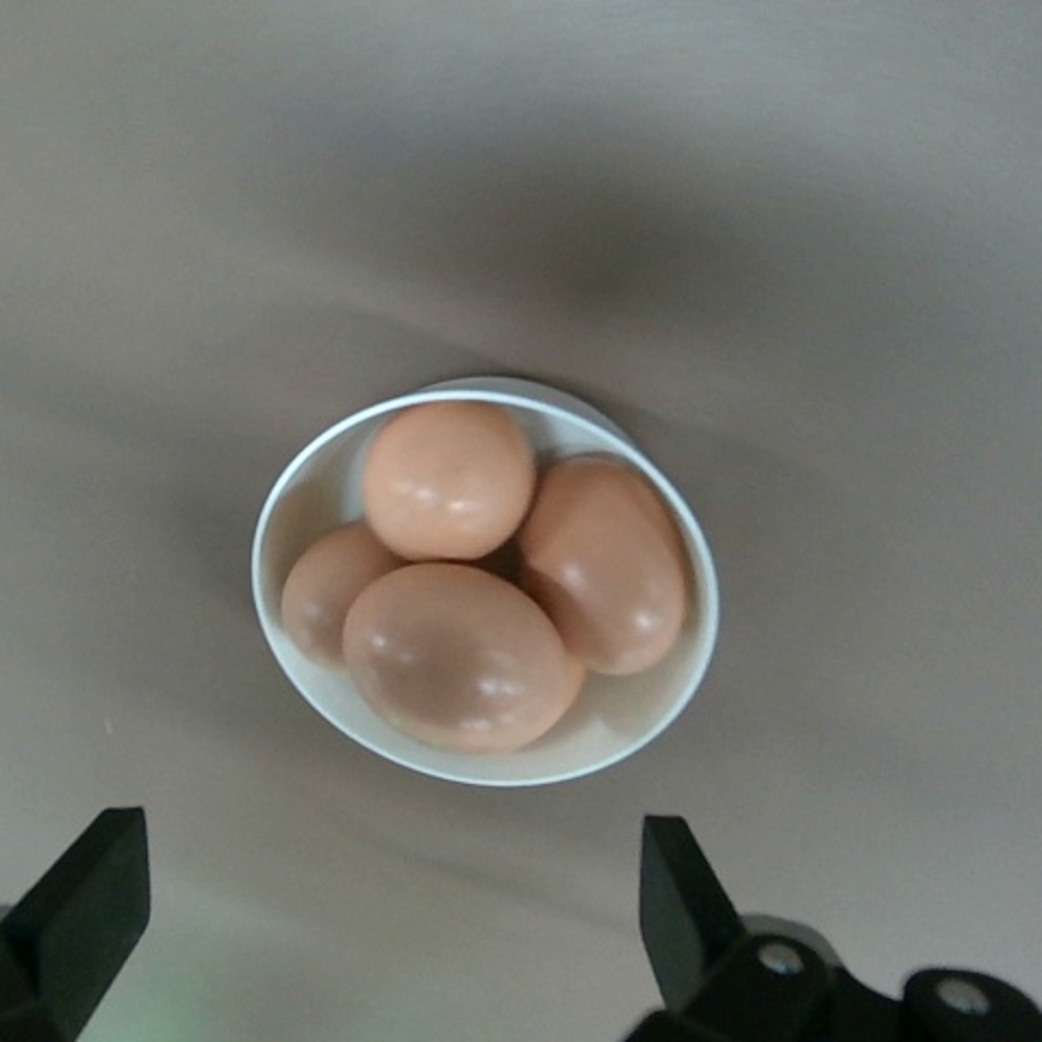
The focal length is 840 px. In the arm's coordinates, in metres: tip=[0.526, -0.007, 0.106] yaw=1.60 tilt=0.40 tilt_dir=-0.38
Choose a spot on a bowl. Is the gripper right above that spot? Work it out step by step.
Bowl: at (647, 728)
Going straight down, the gripper lands at: (431, 718)
Gap right in the image ~ 0.051 m
Gap up in the image ~ -0.023 m
Image right, in the arm's axes = (cos(yaw), sin(yaw)) = (cos(1.60), sin(1.60)) = (-0.029, 1.000)
Image up, in the arm's axes = (-sin(yaw), cos(yaw)) = (-1.000, -0.029)
Move = gap right * image right + gap up * image up = 0.051 * (-0.029, 1.000) + (-0.023) * (-1.000, -0.029) = (0.022, 0.052) m
Target = tip + move = (0.526, -0.007) + (0.022, 0.052) = (0.548, 0.045) m
Length of the move = sqrt(0.022**2 + 0.052**2) = 0.056 m
Lined up (within 0.02 m)? 0.056 >= 0.02, so no
